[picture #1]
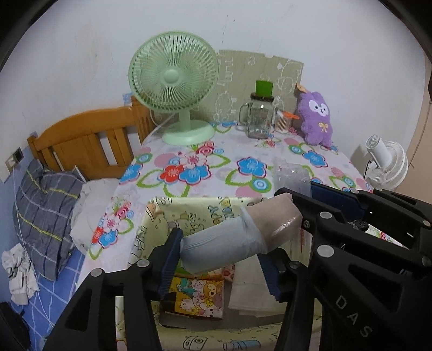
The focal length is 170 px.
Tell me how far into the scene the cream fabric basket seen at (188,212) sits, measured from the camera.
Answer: About 19.7 cm.
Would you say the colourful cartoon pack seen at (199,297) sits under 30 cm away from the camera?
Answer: yep
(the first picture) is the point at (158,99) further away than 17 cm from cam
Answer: yep
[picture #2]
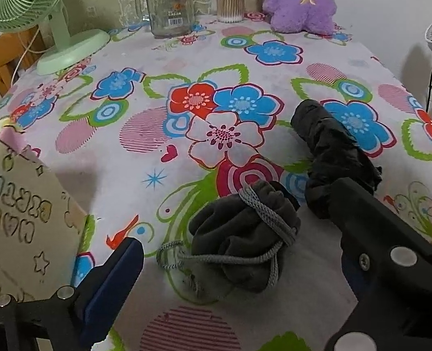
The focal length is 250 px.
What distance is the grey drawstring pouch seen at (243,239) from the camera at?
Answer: It's 12.4 cm away.
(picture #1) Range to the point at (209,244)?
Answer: Around 9.5 cm.
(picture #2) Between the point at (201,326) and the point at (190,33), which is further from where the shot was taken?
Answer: The point at (190,33) lies farther out.
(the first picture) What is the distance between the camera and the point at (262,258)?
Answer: Roughly 8.9 cm.
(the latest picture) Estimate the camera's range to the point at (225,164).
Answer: That's 19.6 cm.
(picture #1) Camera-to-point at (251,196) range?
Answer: 32.7 cm from the camera.
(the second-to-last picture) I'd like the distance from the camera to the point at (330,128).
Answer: Maybe 47.8 cm.
